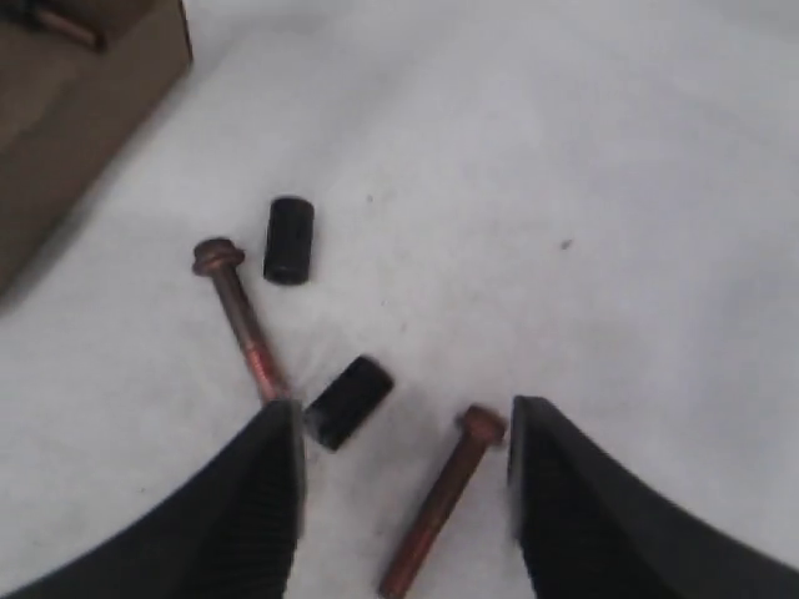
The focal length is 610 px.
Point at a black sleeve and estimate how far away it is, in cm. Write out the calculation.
Pixel: (351, 399)
Edges: (312, 438), (382, 368)
Span in pixels = sqrt((382 - 312)^2 + (438 - 368)^2) = 99 px
Actual span: about 3.2 cm
Depth = focal length * actual span / span in pixels = 610 * 3.2 / 99 = 19.7 cm
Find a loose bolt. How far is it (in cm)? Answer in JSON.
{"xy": [437, 512], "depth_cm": 19.6}
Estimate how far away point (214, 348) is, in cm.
21.9
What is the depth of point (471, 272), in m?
0.240
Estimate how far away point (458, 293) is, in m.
0.236
